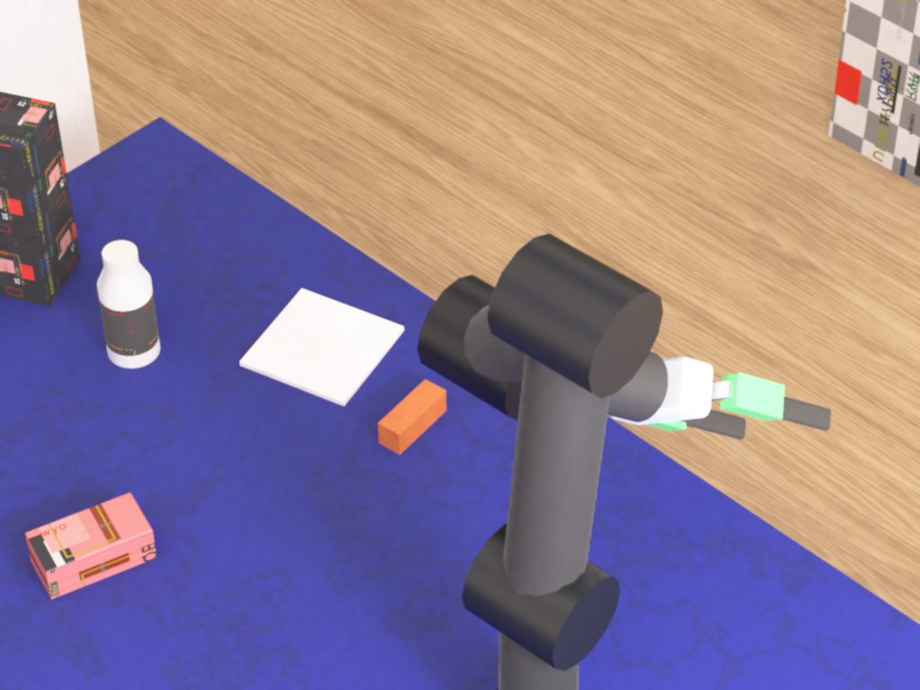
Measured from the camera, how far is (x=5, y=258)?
6.869ft

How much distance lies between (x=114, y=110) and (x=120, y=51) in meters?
0.140

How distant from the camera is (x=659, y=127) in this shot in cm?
343.0

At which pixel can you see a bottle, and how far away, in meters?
(128, 307), 2.015 meters

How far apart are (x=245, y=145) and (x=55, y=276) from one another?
4.301 feet

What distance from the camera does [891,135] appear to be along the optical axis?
130.44 inches

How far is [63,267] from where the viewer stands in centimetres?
213.0

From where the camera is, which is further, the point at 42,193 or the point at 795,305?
the point at 795,305

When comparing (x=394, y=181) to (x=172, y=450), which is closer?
(x=172, y=450)

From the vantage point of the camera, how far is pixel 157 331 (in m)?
2.065

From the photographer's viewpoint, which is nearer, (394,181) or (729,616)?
(729,616)

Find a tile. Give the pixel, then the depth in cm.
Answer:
(322, 347), 207.6 cm

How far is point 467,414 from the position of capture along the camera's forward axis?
79.66 inches

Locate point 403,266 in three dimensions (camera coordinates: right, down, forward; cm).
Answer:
(-7.7, -10.8, 322.1)

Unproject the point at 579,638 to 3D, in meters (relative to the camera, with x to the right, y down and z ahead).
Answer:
(0.083, 0.202, 1.620)

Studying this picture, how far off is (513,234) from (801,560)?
1.413 meters

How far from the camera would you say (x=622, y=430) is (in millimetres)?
2009

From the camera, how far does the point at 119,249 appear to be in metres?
2.002

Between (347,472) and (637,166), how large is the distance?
4.850 ft
